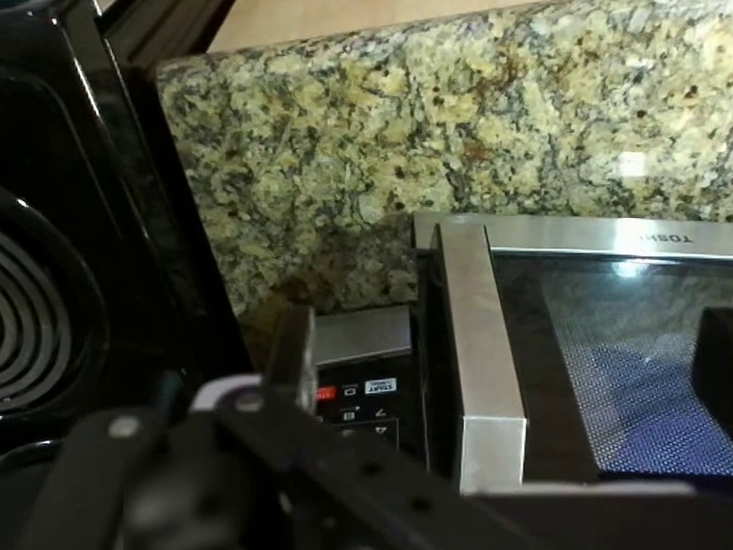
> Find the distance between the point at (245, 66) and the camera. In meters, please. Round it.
0.44 meters
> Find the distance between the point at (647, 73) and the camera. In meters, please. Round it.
0.44 meters
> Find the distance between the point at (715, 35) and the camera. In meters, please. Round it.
0.42 meters
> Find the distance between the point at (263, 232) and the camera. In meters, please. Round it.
0.51 meters
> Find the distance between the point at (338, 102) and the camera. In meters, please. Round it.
0.45 meters
